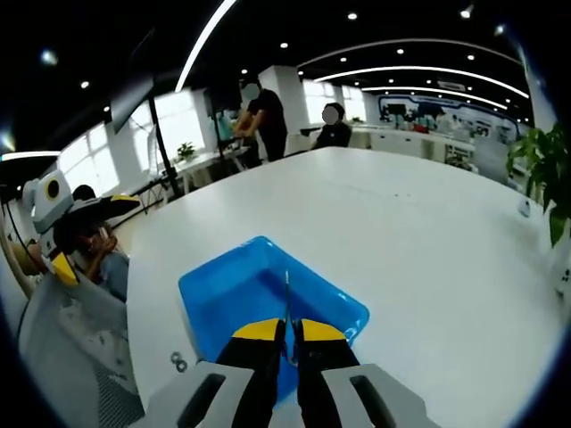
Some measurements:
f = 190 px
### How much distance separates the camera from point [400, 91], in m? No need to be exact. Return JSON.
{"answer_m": 3.86}

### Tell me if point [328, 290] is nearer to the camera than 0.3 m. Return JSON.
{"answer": true}

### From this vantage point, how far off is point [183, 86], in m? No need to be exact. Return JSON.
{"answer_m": 2.73}

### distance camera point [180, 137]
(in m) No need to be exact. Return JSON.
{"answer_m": 3.19}

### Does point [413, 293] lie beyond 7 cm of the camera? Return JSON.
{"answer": true}

